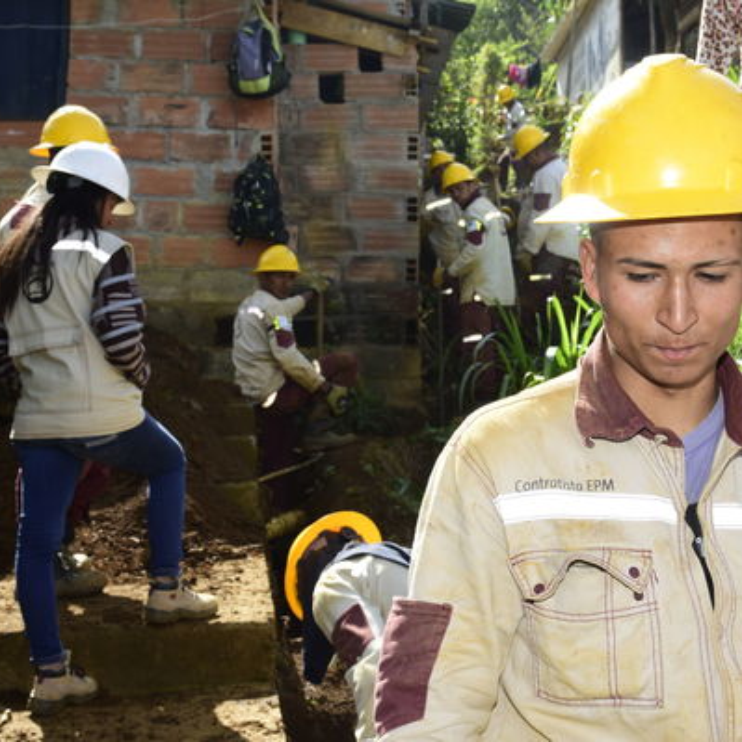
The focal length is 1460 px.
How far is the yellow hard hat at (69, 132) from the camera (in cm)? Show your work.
Edge pixels: (29, 151), (109, 135)
Physical size ≈ 37.8 cm
Size in the image = √((109 - 29)² + (151 - 135)²) = 82 px
Depth = focal length × physical size / size in the image = 1460 × 37.8 / 82 = 673.0 cm
